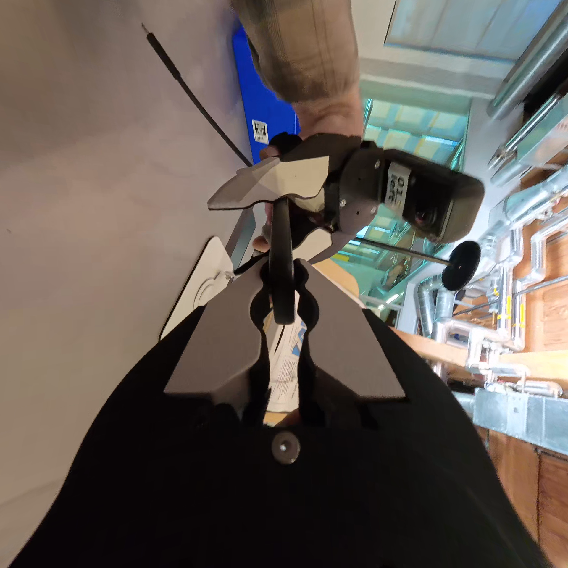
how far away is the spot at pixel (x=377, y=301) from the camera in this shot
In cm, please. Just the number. 416.8
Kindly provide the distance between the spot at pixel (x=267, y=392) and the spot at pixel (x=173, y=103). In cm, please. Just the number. 42.2
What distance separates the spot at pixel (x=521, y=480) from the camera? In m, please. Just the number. 2.281
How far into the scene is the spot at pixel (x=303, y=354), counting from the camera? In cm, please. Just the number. 7.6
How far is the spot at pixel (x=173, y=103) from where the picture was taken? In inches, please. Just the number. 11.0
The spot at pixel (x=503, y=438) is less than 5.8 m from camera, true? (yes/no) yes
